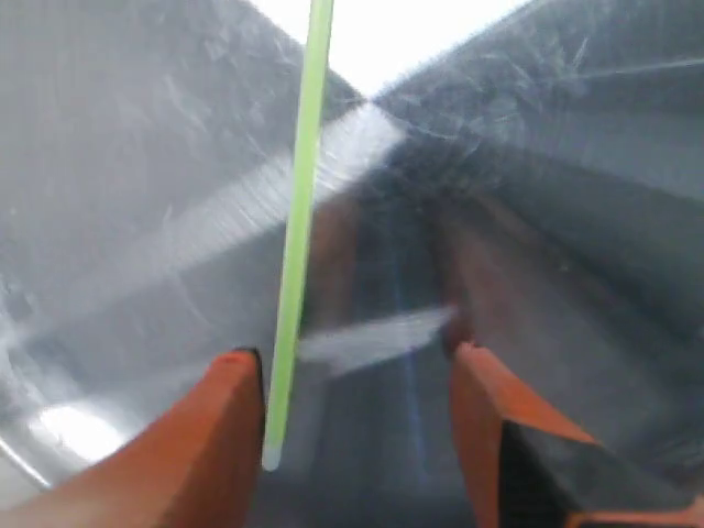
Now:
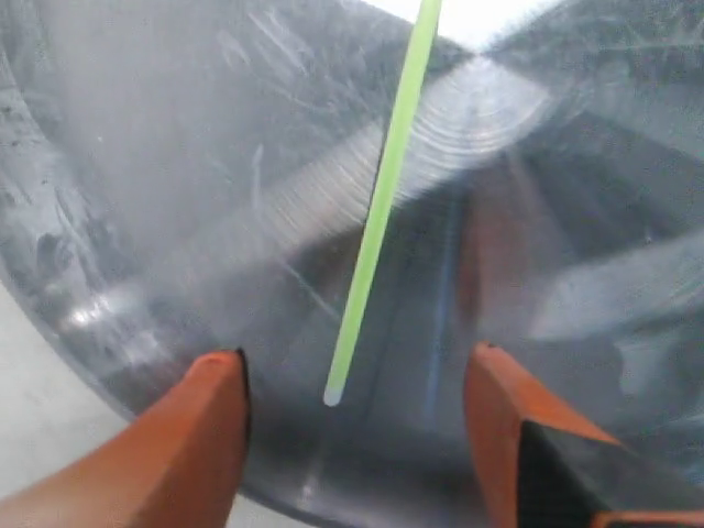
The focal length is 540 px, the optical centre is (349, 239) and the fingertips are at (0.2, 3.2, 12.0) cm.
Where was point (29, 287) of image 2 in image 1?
out of view
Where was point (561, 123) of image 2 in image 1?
[457, 161]
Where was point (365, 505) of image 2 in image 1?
out of view
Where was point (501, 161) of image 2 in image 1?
[405, 201]
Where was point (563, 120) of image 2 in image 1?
[459, 158]
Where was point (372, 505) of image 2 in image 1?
out of view
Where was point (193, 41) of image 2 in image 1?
[96, 110]
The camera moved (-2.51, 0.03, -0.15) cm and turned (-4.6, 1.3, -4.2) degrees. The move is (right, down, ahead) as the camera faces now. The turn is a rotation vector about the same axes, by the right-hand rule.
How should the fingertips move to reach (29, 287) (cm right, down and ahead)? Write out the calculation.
In image 1: out of view, so can't triangulate
Depth ~ 15.1 cm
Right of the camera ~ -8.8 cm
Down from the camera ~ 1.3 cm
Offset = (right, down, depth) - fingertips = (-8.8, 1.3, 15.1) - (0.2, 3.2, 12.0) = (-9.0, -1.9, 3.1) cm
If I closed now, would that point be between the fingertips? no
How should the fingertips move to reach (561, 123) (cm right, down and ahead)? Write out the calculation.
In image 1: (457, 161)
Lens distortion: small
Without the rotation = (457, 161) rotated by (4.6, -1.3, 4.2) degrees = (453, 124)
Shift in x = 453 - 561 = -108 px
Pixels from centre = 453 - 349 = 104 px
Depth = (focal length * move right - pixels from centre * move ahead) / shift = (540 * (-2.51) - 104 * (-0.15)) / (-108) = (-1355.4 - (-15.6)) / (-108) = -1339.8 / (-108) = 12.4 cm
Right of the camera = (x - centre x) * depth / focal length = (561 - 349) * 12.4 / 540 = 4.9 cm
Down from the camera = (y - centre y) * depth / focal length = (123 - 239) * 12.4 / 540 = -2.7 cm
Offset = (right, down, depth) - fingertips = (4.9, -2.7, 12.4) - (0.2, 3.2, 12.0) = (4.7, -5.9, 0.4) cm
If I closed now, would that point be between the fingertips? no
